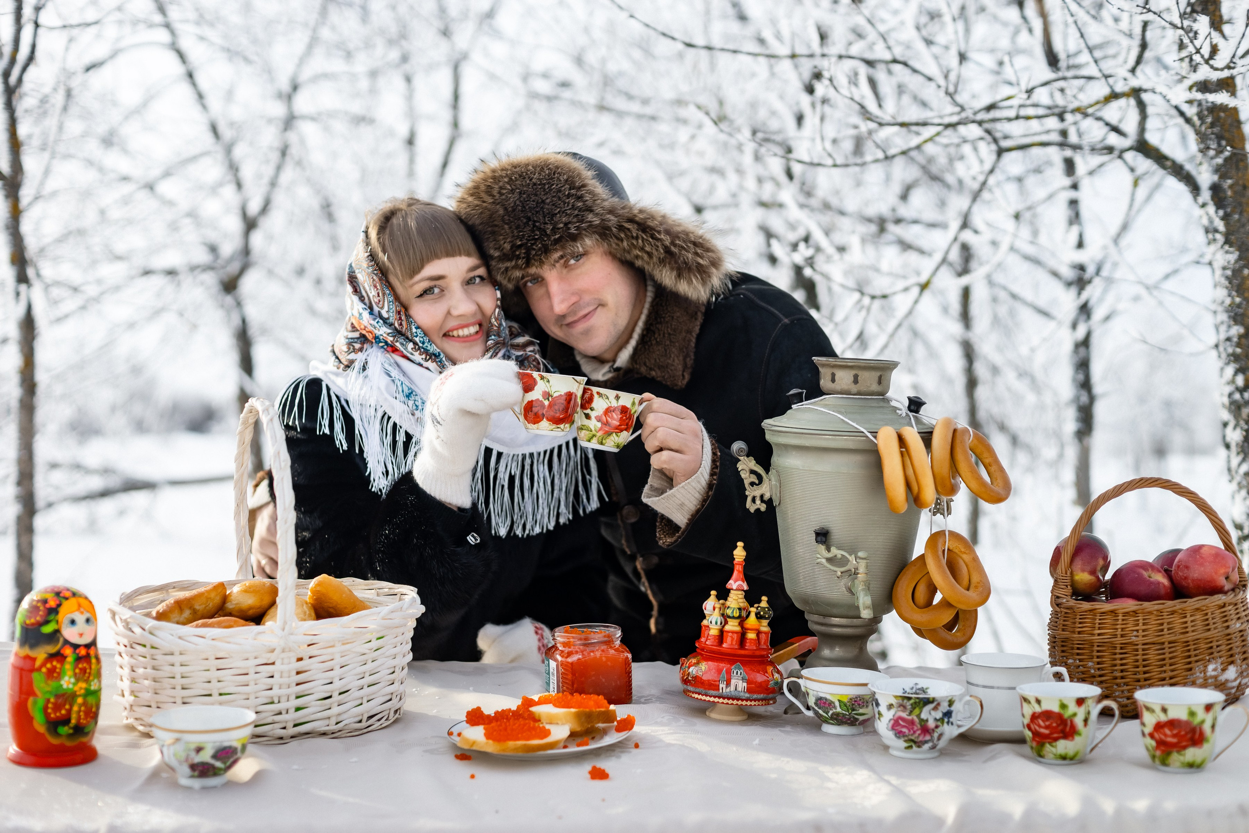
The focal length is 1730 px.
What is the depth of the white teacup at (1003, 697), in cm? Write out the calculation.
Endpoints: (965, 678), (1068, 678)
Actual span ≈ 11.0 cm
Span in pixels = 1068 - 965 = 103 px
Distance from the camera = focal length * actual span / span in pixels = 1730 * 11.0 / 103 = 184.8 cm
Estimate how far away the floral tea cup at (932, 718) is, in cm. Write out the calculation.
Endpoints: (874, 712), (983, 712)
Actual span ≈ 11.0 cm
Span in pixels = 983 - 874 = 109 px
Distance from the camera = focal length * actual span / span in pixels = 1730 * 11.0 / 109 = 174.6 cm
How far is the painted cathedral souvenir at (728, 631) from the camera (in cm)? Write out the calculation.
Endpoints: (738, 541), (775, 701)
Actual span ≈ 18.2 cm
Span in pixels = sqrt((775 - 738)^2 + (701 - 541)^2) = 164 px
Distance from the camera = focal length * actual span / span in pixels = 1730 * 18.2 / 164 = 192.0 cm
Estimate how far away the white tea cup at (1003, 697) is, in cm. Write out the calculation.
Endpoints: (965, 678), (1068, 678)
Actual span ≈ 11.0 cm
Span in pixels = 1068 - 965 = 103 px
Distance from the camera = focal length * actual span / span in pixels = 1730 * 11.0 / 103 = 184.8 cm
